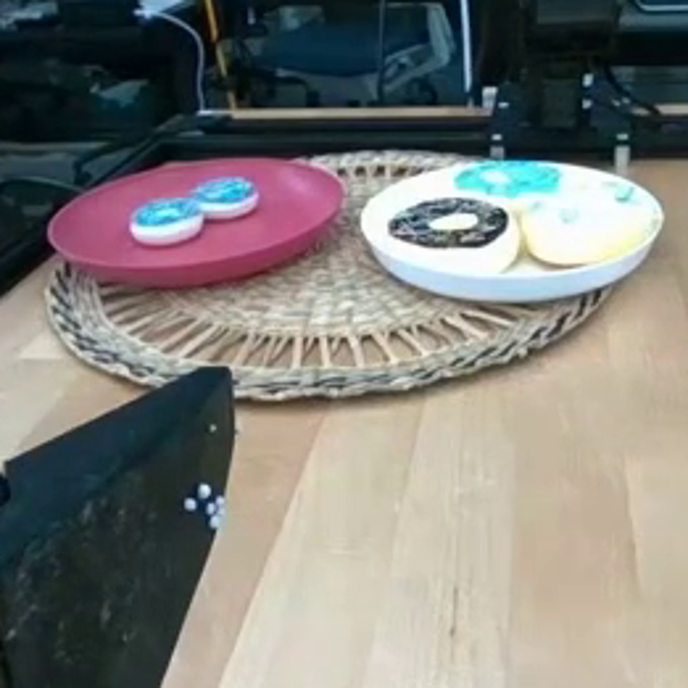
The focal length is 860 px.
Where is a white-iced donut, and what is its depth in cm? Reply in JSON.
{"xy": [164, 222], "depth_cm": 58.0}
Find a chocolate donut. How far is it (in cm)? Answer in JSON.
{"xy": [412, 228], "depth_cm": 53.3}
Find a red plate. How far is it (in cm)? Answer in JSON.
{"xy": [241, 246], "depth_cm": 57.4}
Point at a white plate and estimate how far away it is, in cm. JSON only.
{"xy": [528, 286], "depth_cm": 48.3}
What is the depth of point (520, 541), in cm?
33.5
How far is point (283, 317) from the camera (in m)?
0.50
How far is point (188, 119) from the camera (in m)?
0.86
